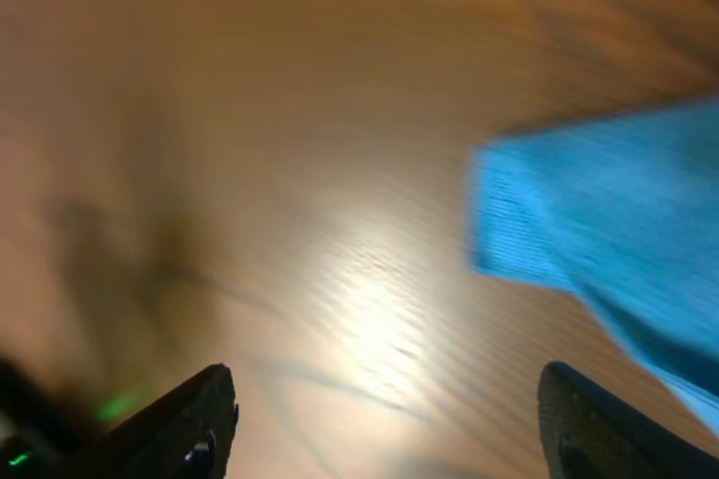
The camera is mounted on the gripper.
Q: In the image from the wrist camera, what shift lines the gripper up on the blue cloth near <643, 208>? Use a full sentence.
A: To point right at the blue cloth near <643, 208>, I need to shift 10.2 cm to the right and 1.2 cm up.
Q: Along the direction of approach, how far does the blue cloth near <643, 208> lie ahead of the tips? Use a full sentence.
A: Counting only the direction the gripper points, the blue cloth near <643, 208> is ahead of the jaw tips by 8.6 cm.
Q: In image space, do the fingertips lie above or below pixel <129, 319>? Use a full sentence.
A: The fingertips appear below pixel <129, 319> in the picture.
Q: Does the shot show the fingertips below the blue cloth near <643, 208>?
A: Yes.
